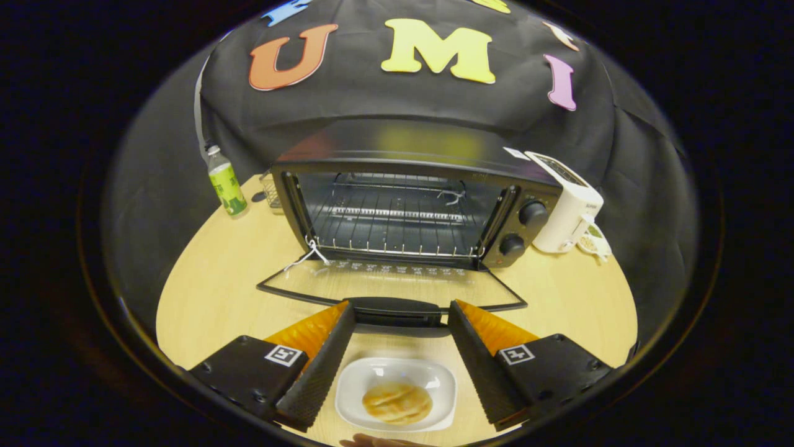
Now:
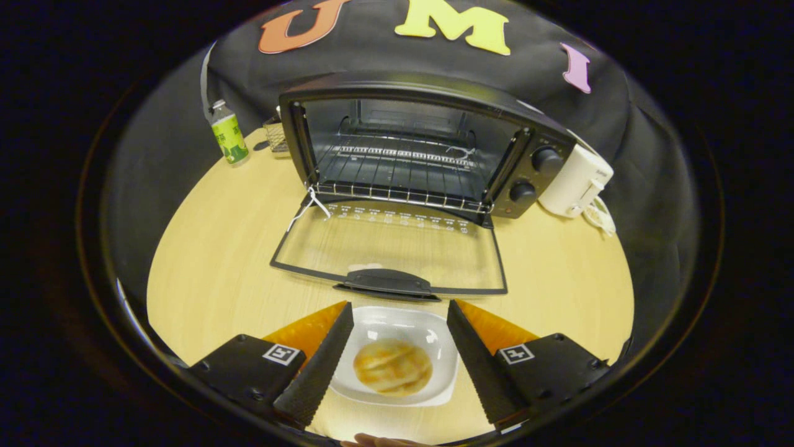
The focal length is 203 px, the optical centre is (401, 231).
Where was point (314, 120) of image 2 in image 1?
[308, 185]
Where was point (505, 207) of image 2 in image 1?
[497, 259]
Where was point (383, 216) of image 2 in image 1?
[380, 270]
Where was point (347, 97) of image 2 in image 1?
[338, 169]
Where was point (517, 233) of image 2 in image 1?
[510, 278]
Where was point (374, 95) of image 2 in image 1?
[363, 169]
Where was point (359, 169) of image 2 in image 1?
[354, 229]
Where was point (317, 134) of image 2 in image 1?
[311, 196]
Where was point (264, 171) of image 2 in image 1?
[264, 225]
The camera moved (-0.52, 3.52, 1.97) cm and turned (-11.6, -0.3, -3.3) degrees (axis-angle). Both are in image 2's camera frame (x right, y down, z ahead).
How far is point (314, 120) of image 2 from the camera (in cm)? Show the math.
In image 1: (308, 185)
Lens distortion: too large to triangulate
Estimated depth ≈ 18.9 cm
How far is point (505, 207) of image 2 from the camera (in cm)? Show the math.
In image 1: (497, 259)
Lens distortion: too large to triangulate
Estimated depth ≈ 25.2 cm
